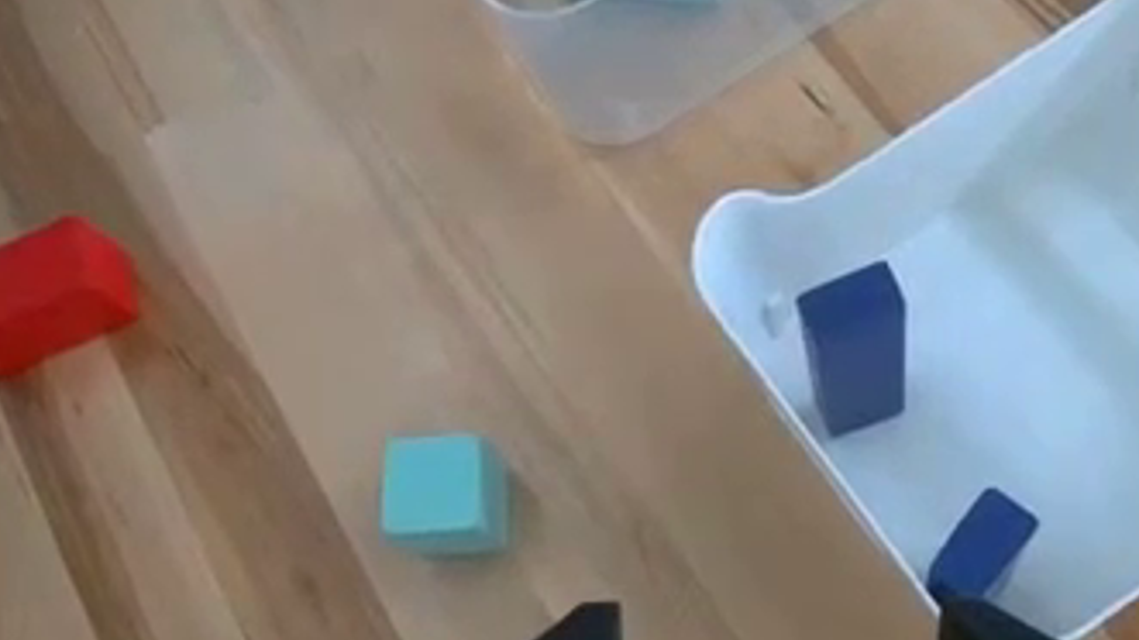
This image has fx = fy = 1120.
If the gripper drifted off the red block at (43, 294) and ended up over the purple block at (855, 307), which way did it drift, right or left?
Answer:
right
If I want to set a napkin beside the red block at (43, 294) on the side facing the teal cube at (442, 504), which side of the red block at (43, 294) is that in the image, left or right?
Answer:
right
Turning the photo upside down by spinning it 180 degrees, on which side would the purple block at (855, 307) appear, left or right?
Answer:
left
